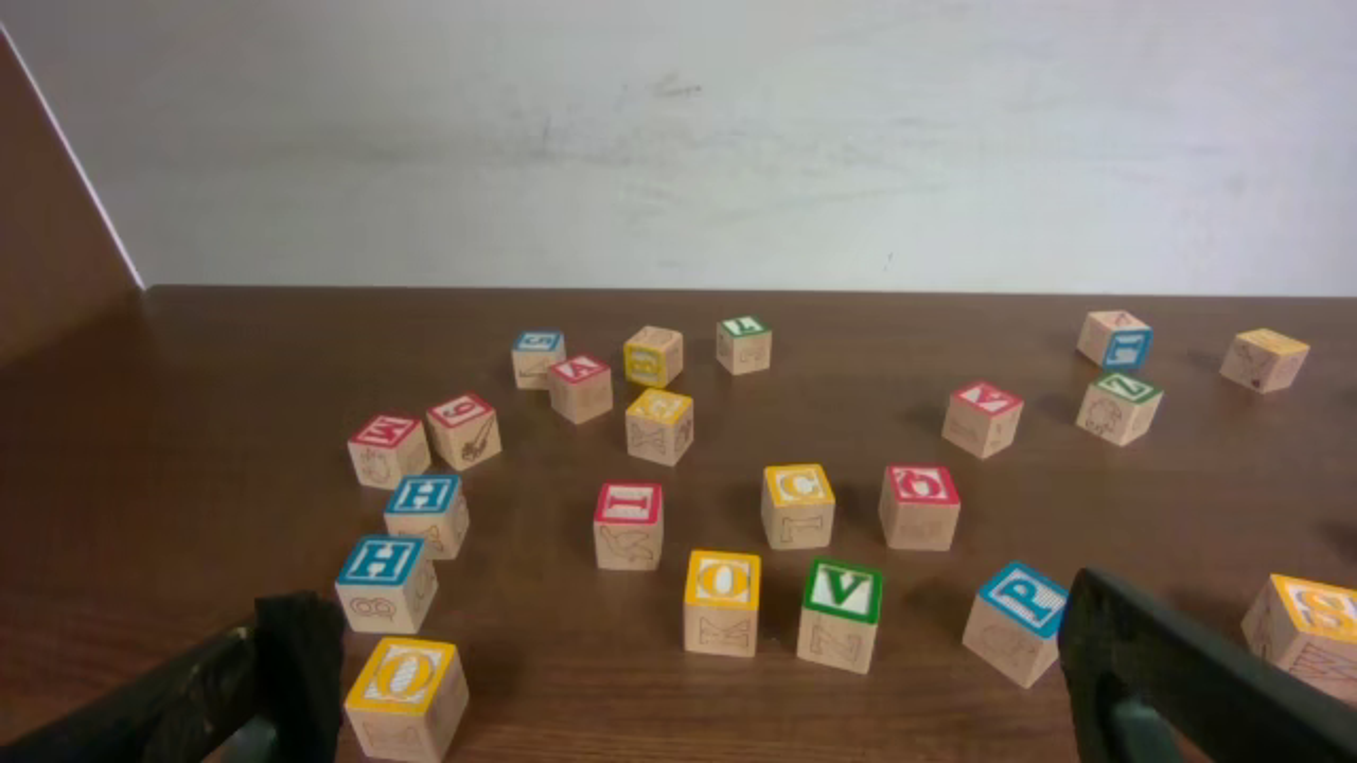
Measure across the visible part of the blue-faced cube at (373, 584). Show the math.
Real size ~ 4.1 cm
Opposite edges: (336, 584), (435, 584)
Size in the image = 435 - 336 = 99 px
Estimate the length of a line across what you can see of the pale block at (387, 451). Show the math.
Real size ~ 4.0 cm
Opposite edges: (353, 463), (425, 439)
Size in the image = sqrt((425 - 353)**2 + (463 - 439)**2) = 76 px
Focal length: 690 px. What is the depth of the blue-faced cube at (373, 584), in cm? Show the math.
Distance = focal length * real size / size in the image = 690 * 4.1 / 99 = 28.6 cm
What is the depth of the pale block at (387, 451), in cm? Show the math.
Distance = focal length * real size / size in the image = 690 * 4.0 / 76 = 36.3 cm
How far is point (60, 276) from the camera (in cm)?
58.3
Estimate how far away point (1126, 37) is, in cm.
50.5
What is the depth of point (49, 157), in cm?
58.1
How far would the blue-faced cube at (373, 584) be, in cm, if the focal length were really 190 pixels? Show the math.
Distance = focal length * real size / size in the image = 190 * 4.1 / 99 = 7.9 cm
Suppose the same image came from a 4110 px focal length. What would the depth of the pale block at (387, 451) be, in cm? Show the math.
Distance = focal length * real size / size in the image = 4110 * 4.0 / 76 = 216.3 cm
